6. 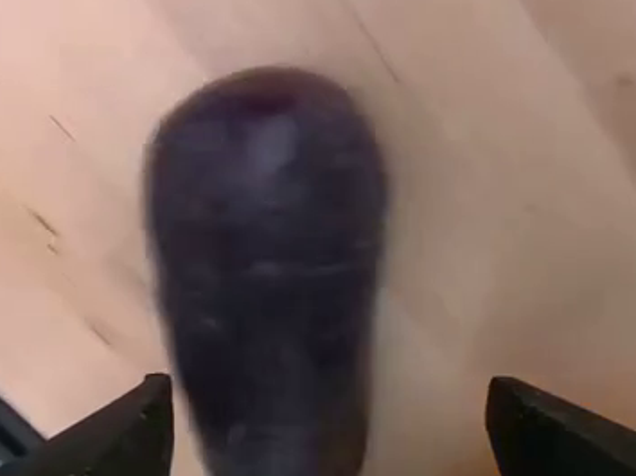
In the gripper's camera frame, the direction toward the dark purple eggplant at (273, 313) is up.
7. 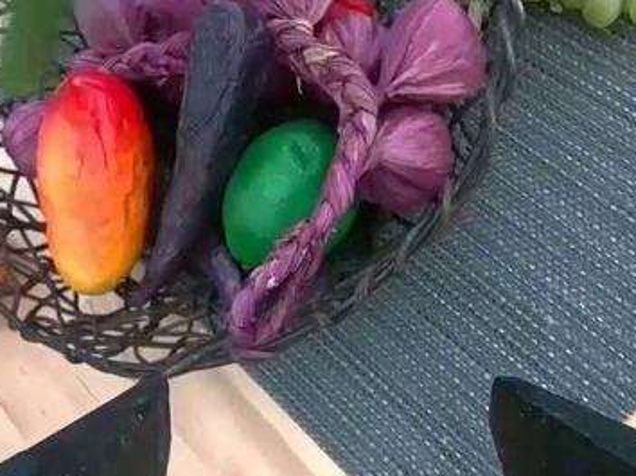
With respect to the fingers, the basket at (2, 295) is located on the left.
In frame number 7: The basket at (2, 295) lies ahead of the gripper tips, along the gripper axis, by 17.9 centimetres.
